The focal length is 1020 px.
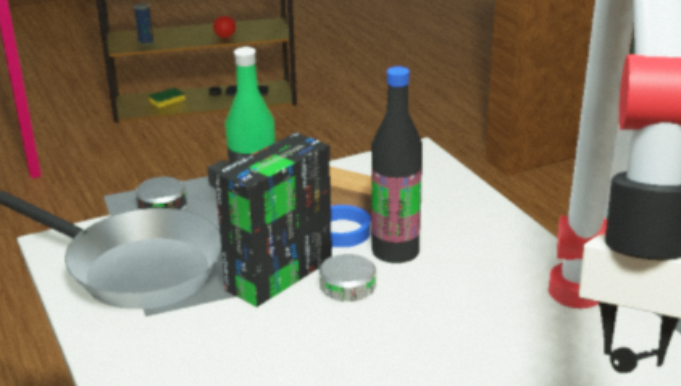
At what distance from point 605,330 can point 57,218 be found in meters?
0.981

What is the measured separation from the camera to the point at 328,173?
1504 millimetres

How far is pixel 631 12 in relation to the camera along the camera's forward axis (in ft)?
4.060

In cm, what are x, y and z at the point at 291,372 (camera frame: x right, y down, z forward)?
(-6.6, 23.8, 135.1)

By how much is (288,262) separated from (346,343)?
164 mm

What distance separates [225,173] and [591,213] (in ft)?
1.646

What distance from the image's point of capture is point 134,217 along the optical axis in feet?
5.370

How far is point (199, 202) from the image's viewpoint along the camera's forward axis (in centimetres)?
174.8

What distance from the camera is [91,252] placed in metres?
1.585

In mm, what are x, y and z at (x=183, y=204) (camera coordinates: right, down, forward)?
(-266, 19, 1720)

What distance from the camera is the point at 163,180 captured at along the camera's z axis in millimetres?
1747

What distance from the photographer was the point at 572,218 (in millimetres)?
1420

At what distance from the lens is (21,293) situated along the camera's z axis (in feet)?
8.861

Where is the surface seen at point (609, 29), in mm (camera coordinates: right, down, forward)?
(321, -194, 1247)

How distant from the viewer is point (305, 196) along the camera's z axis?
4.855ft
